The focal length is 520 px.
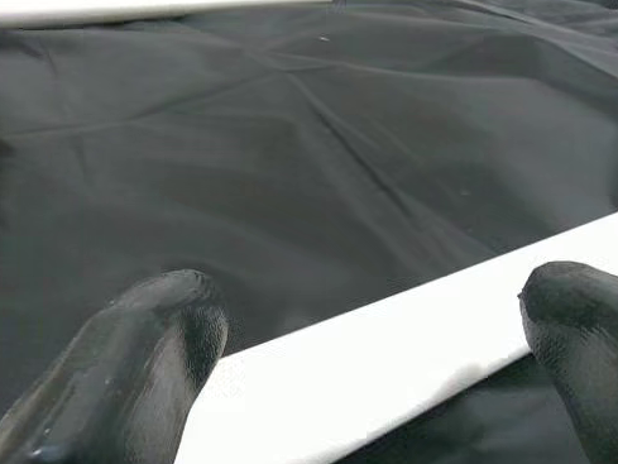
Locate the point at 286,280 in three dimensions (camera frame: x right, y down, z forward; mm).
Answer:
(-8, 18, 191)

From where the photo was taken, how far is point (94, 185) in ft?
0.817

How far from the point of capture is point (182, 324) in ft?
0.259

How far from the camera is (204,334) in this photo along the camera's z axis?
0.290 ft

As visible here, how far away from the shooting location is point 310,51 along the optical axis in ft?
1.369

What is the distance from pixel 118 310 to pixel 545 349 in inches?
2.91

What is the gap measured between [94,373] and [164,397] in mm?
13

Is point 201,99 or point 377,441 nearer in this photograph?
point 377,441

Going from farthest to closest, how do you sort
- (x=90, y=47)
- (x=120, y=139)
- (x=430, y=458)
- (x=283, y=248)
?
(x=90, y=47)
(x=120, y=139)
(x=283, y=248)
(x=430, y=458)

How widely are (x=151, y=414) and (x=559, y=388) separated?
0.225ft

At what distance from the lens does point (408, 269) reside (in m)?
0.196

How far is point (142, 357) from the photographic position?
0.220 feet

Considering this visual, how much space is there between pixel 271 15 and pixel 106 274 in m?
0.419

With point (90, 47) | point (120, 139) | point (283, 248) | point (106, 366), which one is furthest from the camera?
point (90, 47)

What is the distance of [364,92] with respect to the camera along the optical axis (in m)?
0.330

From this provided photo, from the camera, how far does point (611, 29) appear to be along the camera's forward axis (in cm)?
47.1

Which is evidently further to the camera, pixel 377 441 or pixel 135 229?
pixel 135 229

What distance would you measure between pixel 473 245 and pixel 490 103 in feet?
0.435

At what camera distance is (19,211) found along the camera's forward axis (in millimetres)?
234

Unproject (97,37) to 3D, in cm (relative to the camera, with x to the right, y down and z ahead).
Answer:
(-18.0, -16.6, 45.4)

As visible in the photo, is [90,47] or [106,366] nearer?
[106,366]

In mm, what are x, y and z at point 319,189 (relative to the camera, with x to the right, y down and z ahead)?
(5, -20, 238)

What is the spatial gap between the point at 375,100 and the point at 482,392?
222 millimetres
